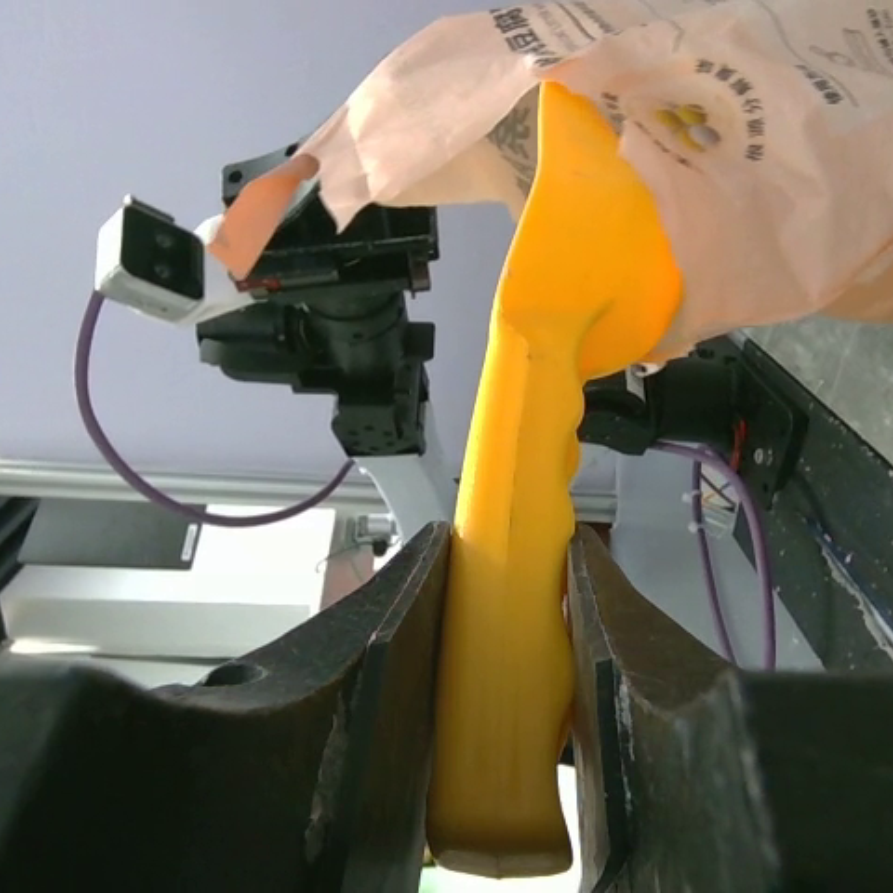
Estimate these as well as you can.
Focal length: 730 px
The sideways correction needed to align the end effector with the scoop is 1.7 cm right.
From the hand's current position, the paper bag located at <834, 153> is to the right.
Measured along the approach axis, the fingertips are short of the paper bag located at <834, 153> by 11.3 cm.
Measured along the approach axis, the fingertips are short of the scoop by 5.4 cm.
